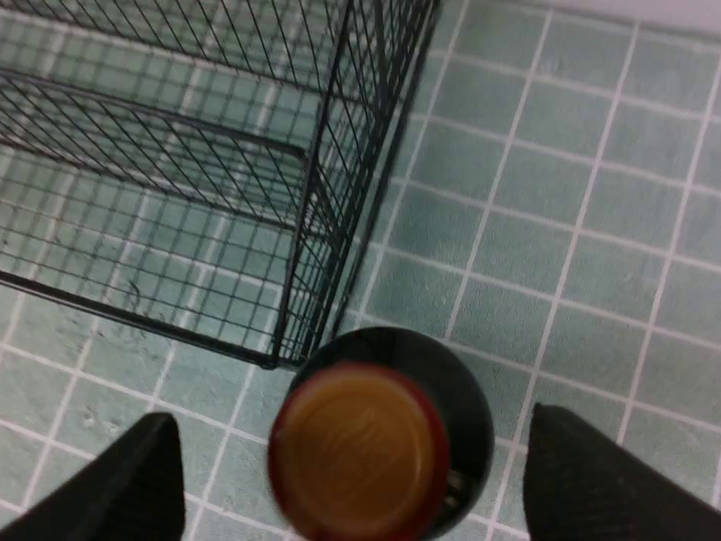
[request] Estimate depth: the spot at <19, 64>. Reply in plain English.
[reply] The distance from the camera to the spot at <19, 64> comes out to 17.2 inches.
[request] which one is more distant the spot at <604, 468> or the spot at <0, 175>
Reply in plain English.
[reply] Of the spot at <604, 468> and the spot at <0, 175>, the more distant from the viewpoint is the spot at <0, 175>.
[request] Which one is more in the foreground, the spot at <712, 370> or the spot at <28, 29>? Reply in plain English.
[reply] Depth-wise, of the spot at <712, 370> and the spot at <28, 29>, the nearer is the spot at <712, 370>.
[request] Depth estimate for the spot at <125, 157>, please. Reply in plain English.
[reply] The z-distance from the camera to the spot at <125, 157> is 16.3 inches.
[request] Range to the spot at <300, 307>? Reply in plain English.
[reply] In this image, the depth of the spot at <300, 307> is roughly 13.6 inches.
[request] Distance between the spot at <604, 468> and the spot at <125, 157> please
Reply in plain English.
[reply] As the crow flies, the spot at <604, 468> to the spot at <125, 157> is 15.0 inches.
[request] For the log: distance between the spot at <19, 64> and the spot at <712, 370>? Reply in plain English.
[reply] Taking depth into account, the spot at <19, 64> and the spot at <712, 370> are 17.6 inches apart.
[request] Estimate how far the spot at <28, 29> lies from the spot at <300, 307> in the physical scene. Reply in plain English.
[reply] The estimated distance from the spot at <28, 29> to the spot at <300, 307> is 10.8 inches.
